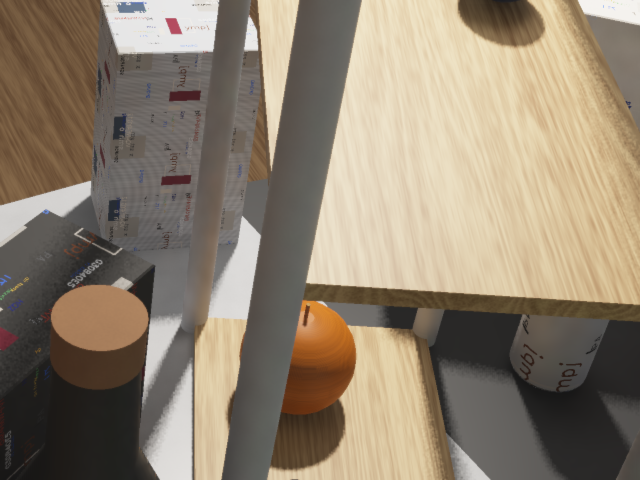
Operator: depth check: the box @ (x=162, y=122) vs pixel (x=475, y=224), which is farther
Robot: box @ (x=162, y=122)
Operator: Does pixel (x=12, y=101) appear deeper in the image than pixel (x=165, y=102)?
Robot: Yes
Operator: What distance separates pixel (x=85, y=173) from the camera? In cm, please. Leave out the unit.
Robot: 245.5
Operator: Where along the depth axis is pixel (x=619, y=397), counting from the camera? In cm, please. Leave out the unit.
Robot: 84.3
Operator: Estimate the camera's range to pixel (x=87, y=134). In cm, please. Leave out the unit.
Robot: 255.4
